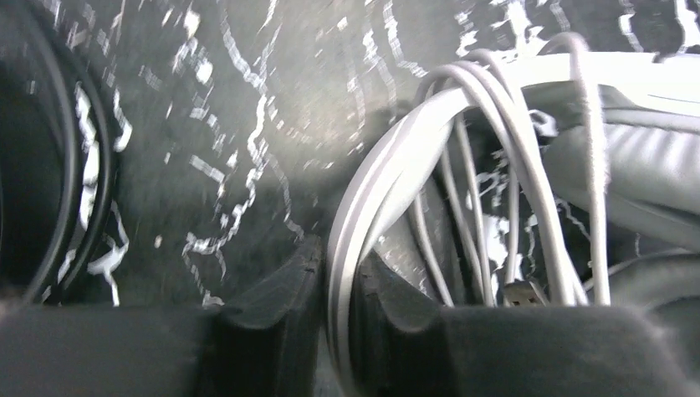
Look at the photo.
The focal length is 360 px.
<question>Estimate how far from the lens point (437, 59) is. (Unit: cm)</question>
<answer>18.3 cm</answer>
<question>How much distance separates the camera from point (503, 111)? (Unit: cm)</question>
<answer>10.7 cm</answer>
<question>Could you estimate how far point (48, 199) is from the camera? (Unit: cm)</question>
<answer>14.0 cm</answer>
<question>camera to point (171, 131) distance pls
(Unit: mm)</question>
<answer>166 mm</answer>
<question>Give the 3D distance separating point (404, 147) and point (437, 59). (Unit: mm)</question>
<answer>96 mm</answer>
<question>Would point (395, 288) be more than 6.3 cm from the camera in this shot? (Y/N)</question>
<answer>Y</answer>
